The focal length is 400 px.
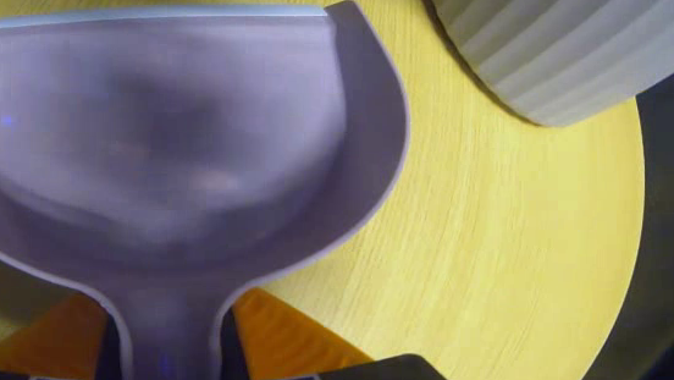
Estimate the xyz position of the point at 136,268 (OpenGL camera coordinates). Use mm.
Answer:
(-72, -36, -132)

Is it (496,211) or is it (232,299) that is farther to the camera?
(496,211)

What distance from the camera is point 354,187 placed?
15.5 centimetres

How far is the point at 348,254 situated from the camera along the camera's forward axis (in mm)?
197

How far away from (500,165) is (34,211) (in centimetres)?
26.3

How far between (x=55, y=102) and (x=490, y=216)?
25.2cm

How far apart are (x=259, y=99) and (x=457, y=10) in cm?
16.0

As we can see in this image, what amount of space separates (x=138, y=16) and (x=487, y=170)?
0.740 ft

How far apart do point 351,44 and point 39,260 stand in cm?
16.5

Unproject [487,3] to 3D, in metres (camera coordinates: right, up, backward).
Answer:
(0.104, 0.114, -0.203)

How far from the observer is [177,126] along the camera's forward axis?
149 millimetres

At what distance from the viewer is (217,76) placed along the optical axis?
15.4 centimetres

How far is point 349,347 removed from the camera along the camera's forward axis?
105mm

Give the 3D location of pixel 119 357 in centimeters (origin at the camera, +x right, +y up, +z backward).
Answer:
(-5.0, -5.4, -8.4)

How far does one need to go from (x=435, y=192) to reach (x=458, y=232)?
0.03 m

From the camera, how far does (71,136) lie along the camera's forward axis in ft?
0.43

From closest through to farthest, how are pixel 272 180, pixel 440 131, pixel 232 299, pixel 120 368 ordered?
pixel 120 368 → pixel 232 299 → pixel 272 180 → pixel 440 131

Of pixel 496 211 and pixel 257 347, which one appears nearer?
pixel 257 347

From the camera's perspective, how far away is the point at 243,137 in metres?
0.16

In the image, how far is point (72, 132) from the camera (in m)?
0.13

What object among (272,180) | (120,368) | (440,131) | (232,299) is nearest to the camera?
(120,368)

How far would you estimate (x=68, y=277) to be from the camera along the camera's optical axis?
99 mm

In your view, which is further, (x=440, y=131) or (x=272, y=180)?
(x=440, y=131)
